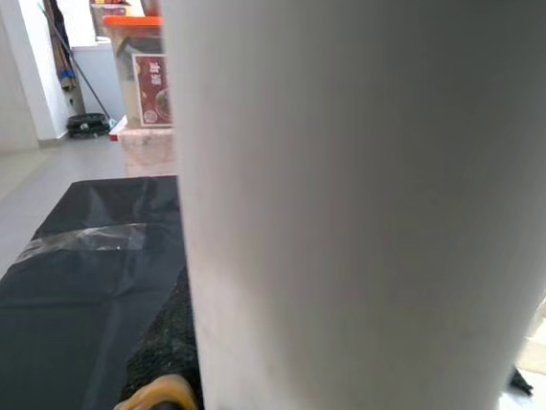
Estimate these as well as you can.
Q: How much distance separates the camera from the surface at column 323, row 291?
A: 6 centimetres
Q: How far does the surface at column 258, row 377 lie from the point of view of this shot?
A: 7 centimetres
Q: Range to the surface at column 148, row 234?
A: 56 centimetres
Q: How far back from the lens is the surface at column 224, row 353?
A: 7 centimetres
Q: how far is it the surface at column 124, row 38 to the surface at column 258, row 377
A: 108 centimetres
